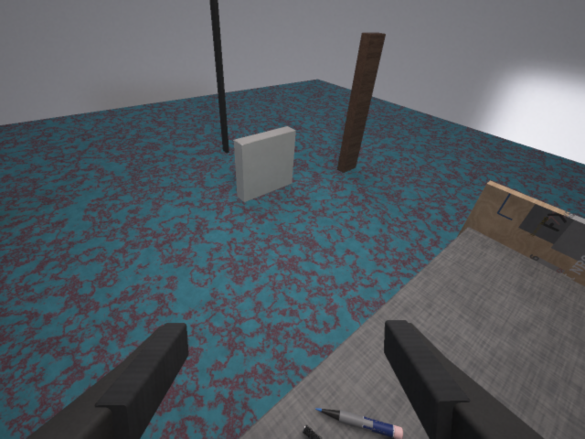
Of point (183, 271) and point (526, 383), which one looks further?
point (183, 271)

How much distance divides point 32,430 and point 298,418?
133.1cm

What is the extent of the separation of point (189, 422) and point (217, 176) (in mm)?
1884

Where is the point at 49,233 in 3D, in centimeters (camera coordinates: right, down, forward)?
(-157.9, 9.2, 188.2)

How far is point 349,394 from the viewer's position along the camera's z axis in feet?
1.204

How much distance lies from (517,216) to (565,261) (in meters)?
0.112

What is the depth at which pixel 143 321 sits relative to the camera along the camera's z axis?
4.732 feet

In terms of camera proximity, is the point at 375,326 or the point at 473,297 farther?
the point at 473,297

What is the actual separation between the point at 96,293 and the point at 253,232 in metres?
0.960

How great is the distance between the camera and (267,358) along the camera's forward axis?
52.63 inches

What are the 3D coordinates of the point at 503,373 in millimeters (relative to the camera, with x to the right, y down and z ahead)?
(292, 214, 401)

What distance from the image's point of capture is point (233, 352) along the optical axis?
53.14 inches

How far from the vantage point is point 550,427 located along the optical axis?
13.89 inches

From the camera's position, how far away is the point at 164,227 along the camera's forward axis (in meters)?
2.005

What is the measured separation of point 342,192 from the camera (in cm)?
251.3

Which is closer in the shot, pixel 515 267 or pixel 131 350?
pixel 515 267

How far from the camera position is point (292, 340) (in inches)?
55.72
